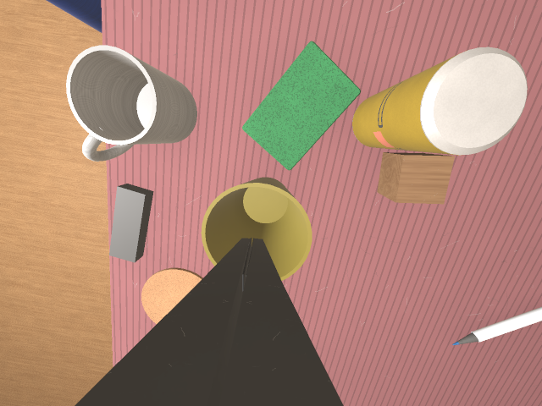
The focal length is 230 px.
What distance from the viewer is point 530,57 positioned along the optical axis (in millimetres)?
225

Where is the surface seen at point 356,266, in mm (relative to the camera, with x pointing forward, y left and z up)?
(293, -110, -81)

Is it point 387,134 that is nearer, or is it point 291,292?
point 387,134

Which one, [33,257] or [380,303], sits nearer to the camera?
[380,303]

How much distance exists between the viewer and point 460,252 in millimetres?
282

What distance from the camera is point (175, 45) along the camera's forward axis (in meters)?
0.236

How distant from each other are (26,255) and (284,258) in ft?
6.220

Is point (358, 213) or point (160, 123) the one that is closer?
point (160, 123)

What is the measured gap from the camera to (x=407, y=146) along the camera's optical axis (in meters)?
0.160

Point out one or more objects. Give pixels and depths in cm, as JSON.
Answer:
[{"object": "mug", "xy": [126, 102], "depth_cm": 23.3}, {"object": "cup", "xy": [259, 222], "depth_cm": 27.9}, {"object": "can", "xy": [447, 106], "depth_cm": 11.9}, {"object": "coaster", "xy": [167, 291], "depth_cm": 31.2}, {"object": "sponge", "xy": [301, 106], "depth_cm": 22.2}, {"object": "marker", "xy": [503, 326], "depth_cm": 29.6}]

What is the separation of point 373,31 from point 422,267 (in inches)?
10.76

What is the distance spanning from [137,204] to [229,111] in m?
0.150

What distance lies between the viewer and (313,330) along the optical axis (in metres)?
0.323

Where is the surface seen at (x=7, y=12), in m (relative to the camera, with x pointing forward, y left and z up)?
(1.031, 1.185, 0.858)

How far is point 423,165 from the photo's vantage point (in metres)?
0.213

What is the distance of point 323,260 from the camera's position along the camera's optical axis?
0.294 m

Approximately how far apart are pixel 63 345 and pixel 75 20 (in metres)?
1.925

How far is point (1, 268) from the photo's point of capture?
4.600ft
